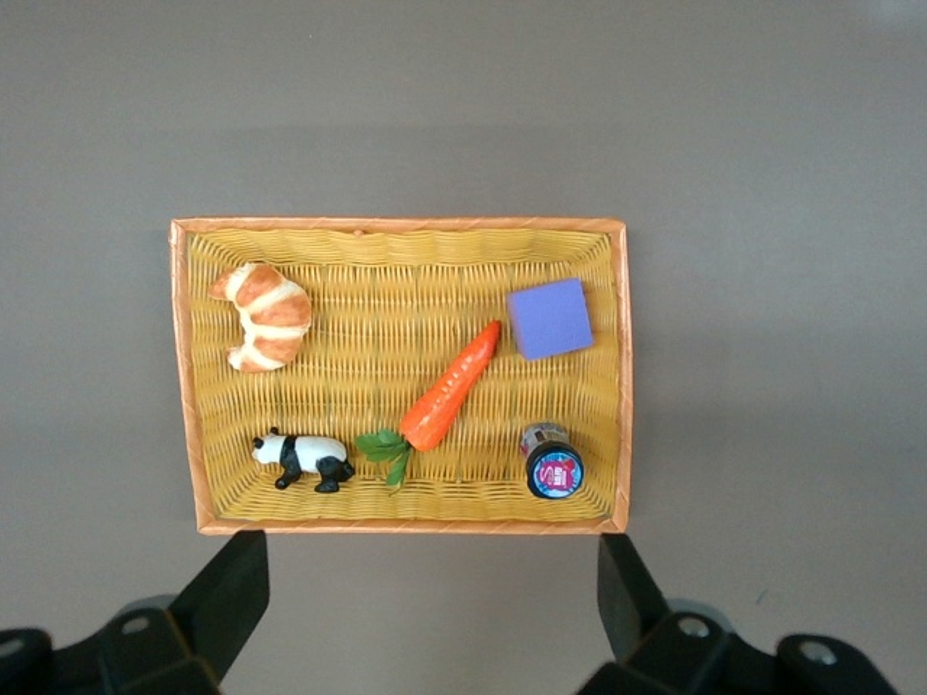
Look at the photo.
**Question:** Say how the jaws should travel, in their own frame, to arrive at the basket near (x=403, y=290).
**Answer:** 5.3 cm left; 9.0 cm up; 38.8 cm forward

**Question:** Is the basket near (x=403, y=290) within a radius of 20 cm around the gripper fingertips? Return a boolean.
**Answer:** false

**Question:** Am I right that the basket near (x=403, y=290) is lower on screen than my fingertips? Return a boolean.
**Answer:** false

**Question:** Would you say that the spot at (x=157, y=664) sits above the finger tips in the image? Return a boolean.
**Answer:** false

